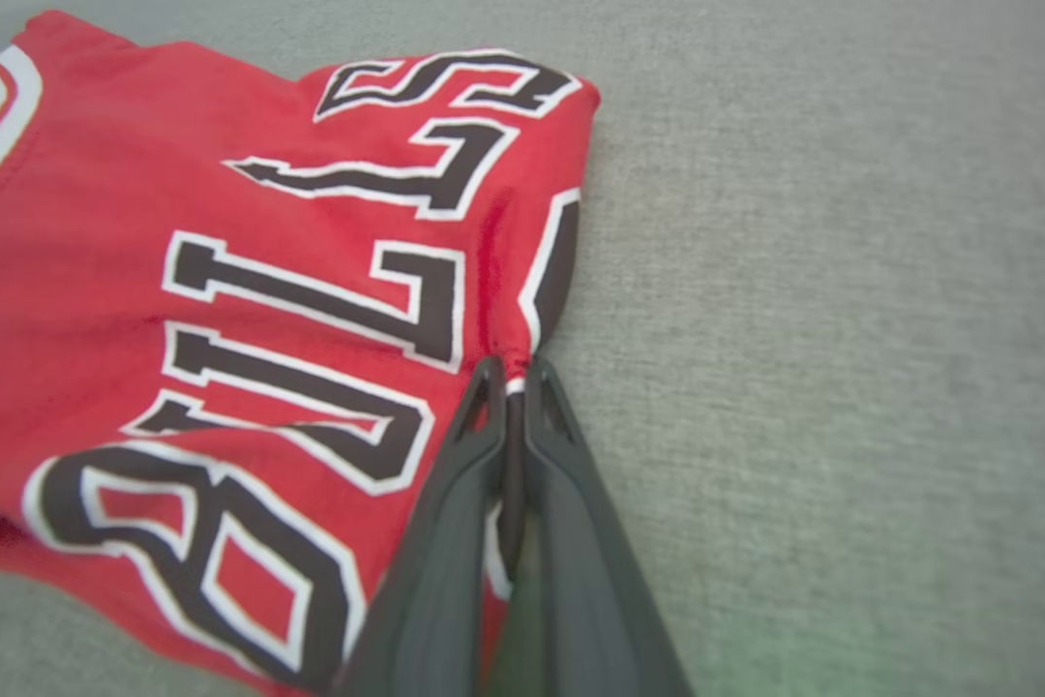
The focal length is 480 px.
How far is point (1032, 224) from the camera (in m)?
0.103
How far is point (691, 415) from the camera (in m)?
0.090
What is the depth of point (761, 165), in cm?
12.0
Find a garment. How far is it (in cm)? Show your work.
Location: (353, 196)
Edge pixels: (99, 608), (295, 81)
Apparent size = √((295 - 99)² + (608 - 81)²) = 562 px
Real size ≈ 13.1 cm
Depth = focal length · real size / apparent size = 480 · 13.1 / 562 = 11.2 cm
